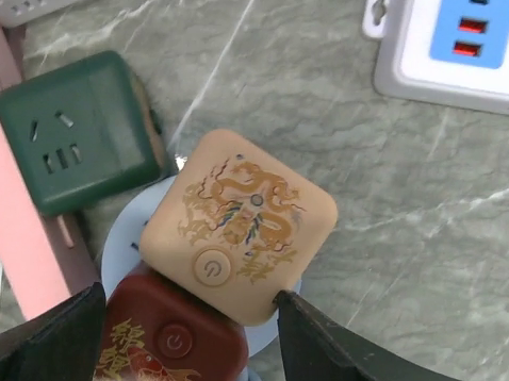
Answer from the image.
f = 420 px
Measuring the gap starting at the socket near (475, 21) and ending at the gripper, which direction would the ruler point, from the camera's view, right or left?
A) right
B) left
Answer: B
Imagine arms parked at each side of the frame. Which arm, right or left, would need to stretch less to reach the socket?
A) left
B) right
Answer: B
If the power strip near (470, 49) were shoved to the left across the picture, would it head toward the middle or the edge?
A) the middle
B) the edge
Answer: A
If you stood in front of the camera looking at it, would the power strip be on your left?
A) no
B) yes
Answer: B
